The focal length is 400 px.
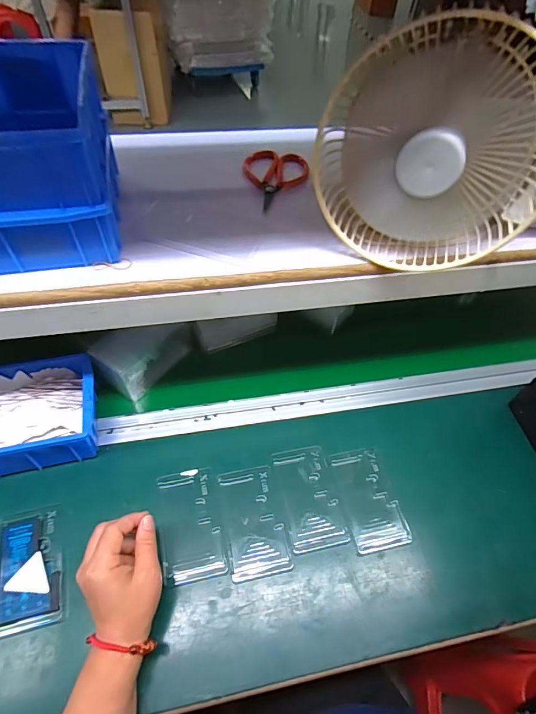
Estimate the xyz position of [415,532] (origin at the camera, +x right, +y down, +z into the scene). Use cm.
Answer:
(17.9, 21.5, 46.4)

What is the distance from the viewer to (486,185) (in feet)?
1.29

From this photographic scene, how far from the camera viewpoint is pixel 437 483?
50.5 centimetres

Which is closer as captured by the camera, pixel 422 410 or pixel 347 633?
pixel 347 633

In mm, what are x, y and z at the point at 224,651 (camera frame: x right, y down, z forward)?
(-44, 303, 384)

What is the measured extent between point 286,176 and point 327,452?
1.168 feet

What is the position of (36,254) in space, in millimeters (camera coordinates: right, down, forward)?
(-209, -91, 372)

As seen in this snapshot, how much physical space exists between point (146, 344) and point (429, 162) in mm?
391

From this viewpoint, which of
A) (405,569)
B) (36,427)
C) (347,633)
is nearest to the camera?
(347,633)

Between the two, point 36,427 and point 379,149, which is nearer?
point 379,149

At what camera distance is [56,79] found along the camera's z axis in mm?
429

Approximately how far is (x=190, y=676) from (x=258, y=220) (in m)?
0.48

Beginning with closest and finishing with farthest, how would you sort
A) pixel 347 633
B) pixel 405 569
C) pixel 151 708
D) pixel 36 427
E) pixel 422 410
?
pixel 151 708, pixel 347 633, pixel 405 569, pixel 36 427, pixel 422 410

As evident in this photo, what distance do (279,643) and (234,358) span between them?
2.225 ft

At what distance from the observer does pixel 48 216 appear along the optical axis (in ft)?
1.13

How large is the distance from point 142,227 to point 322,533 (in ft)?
1.32

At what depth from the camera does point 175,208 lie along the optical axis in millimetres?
464

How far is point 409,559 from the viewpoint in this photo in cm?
44.7

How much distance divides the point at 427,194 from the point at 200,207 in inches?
9.54

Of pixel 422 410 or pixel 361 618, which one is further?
pixel 422 410

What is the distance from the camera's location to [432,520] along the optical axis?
47.8 cm

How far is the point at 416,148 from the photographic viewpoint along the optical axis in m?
0.34

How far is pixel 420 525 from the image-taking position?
0.47m
